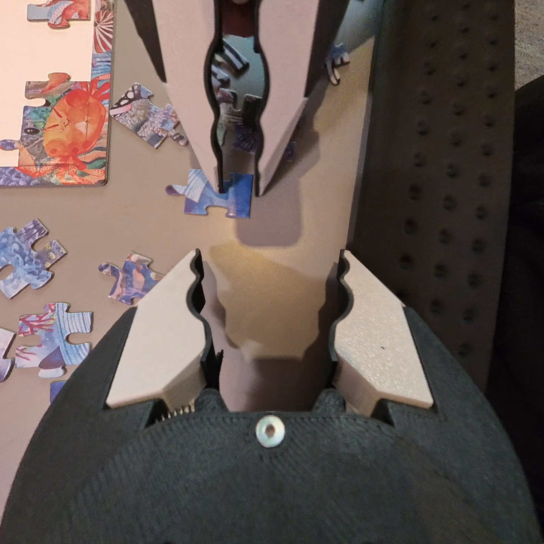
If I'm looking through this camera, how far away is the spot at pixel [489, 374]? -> 15 centimetres.
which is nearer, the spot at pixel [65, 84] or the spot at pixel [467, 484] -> The spot at pixel [467, 484].
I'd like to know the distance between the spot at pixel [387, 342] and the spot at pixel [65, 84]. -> 27 centimetres.
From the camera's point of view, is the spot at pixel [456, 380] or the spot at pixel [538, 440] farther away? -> The spot at pixel [538, 440].
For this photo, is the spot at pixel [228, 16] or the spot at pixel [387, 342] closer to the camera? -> The spot at pixel [387, 342].
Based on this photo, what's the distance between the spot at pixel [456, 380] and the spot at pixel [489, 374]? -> 14 centimetres.
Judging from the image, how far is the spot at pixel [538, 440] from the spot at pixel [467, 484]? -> 16 centimetres.
